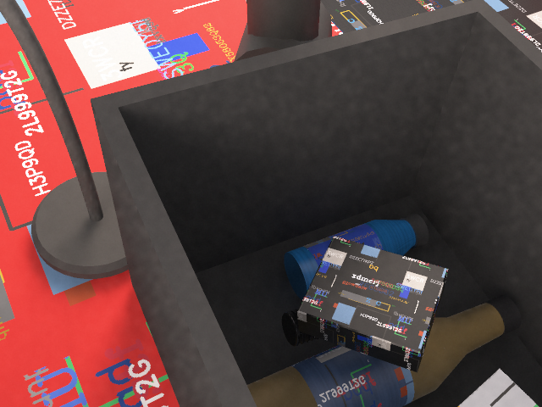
Please report the distance between the lens and the box at (373, 302). A rough figure will do.
Answer: approx. 418 mm
Which one's nearer, the bottle at (381, 379) or pixel (225, 293)?
Answer: the bottle at (381, 379)
Is the distance from the camera to pixel (451, 166) smaller than the distance from the camera to pixel (445, 22)? Yes or no?
Answer: no
Range to pixel (446, 174)? A rough figure will do.
Answer: approx. 562 mm
How far does pixel (384, 113) lie from the point of view of this shot? A rough figure will do.
Answer: approx. 505 mm
I want to know how far the box at (373, 302) is from the bottle at (381, 379). A rough figure will do.
Answer: approx. 69 mm
Range to pixel (26, 47)? A rough figure will do.
Answer: approx. 424 mm
